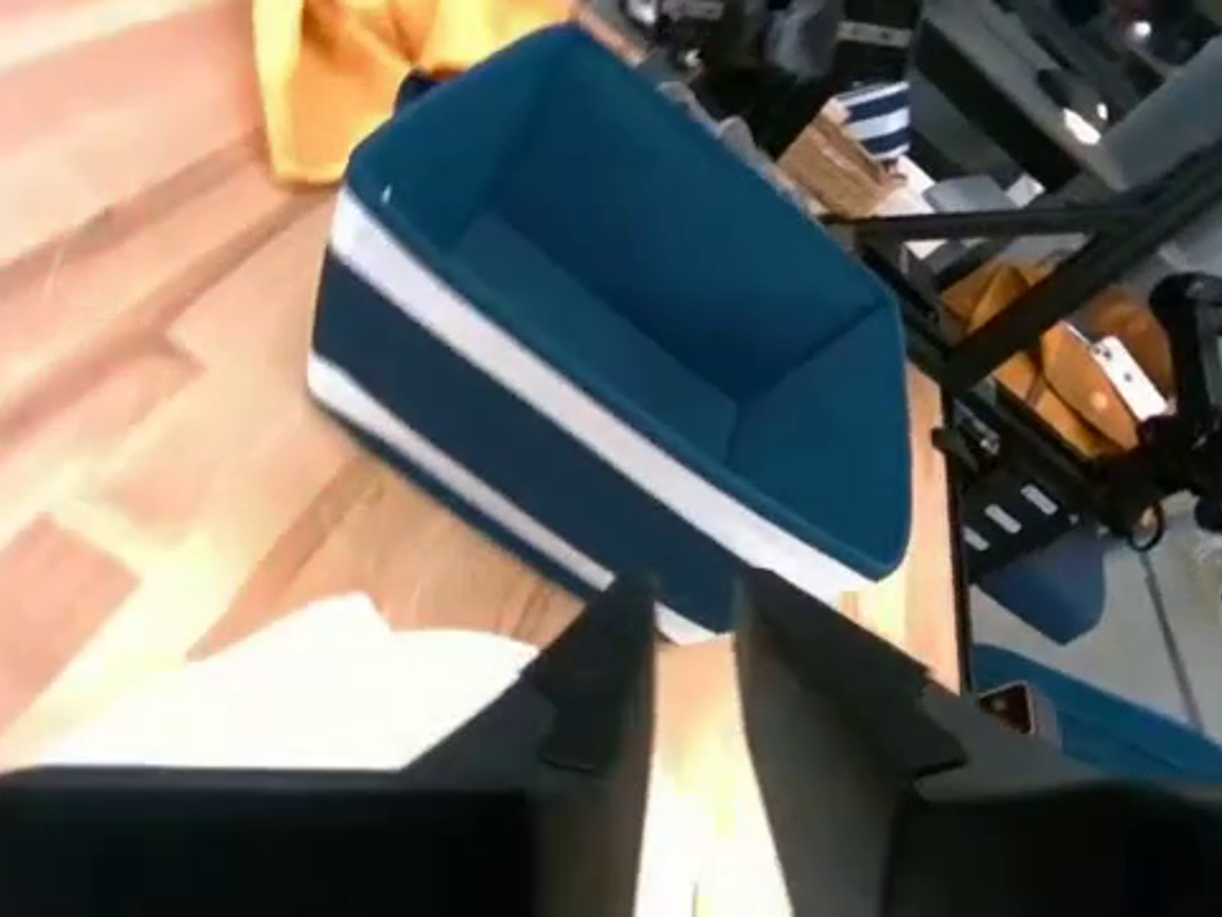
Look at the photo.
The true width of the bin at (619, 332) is 265 millimeters.
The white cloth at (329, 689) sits 326 millimeters from the camera.
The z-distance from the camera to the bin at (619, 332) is 568 millimeters.
